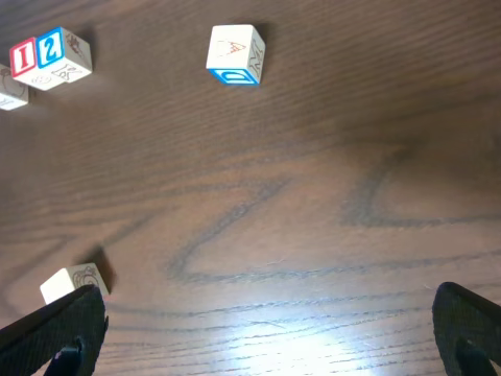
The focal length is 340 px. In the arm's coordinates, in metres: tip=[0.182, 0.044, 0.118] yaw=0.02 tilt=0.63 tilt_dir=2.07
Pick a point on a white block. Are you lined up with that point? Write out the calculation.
White block: at (236, 56)
Where the gripper would land, going straight down: (329, 264)
Gap right in the picture ≈ -0.054 m
Gap up in the picture ≈ 0.135 m
Picture right, in the arm's axes = (cos(yaw), sin(yaw)) = (cos(0.02), sin(0.02)) = (1.000, 0.020)
Picture up, in the arm's axes = (-sin(yaw), cos(yaw)) = (-0.020, 1.000)
Move = gap right × picture right + gap up × picture up = -0.054 × (1.000, 0.020) + 0.135 × (-0.020, 1.000) = (-0.057, 0.134) m
Target = tip + move = (0.182, 0.044) + (-0.057, 0.134) = (0.125, 0.178) m
Distance to move = √((-0.057)² + 0.134²) = 0.146 m
Lined up (within 0.02 m)? 0.146 ≥ 0.02, so no
